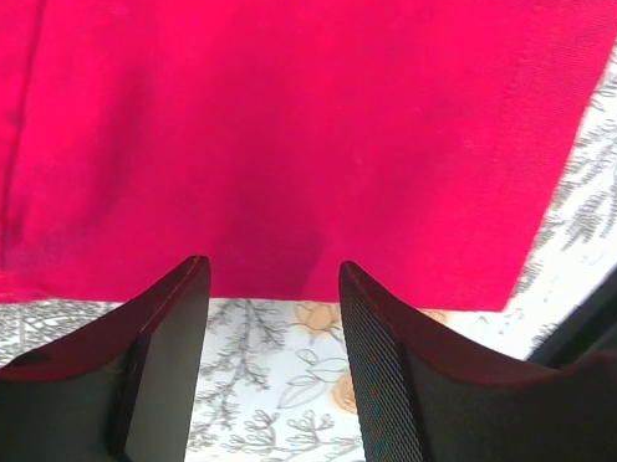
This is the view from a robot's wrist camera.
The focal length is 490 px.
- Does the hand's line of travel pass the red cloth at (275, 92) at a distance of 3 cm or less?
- No.
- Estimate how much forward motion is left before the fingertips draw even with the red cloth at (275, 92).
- Approx. 3.1 cm.
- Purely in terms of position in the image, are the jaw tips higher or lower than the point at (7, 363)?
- Higher.
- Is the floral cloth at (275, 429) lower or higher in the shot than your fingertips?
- Lower.
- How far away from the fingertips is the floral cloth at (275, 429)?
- Approx. 11.5 cm.
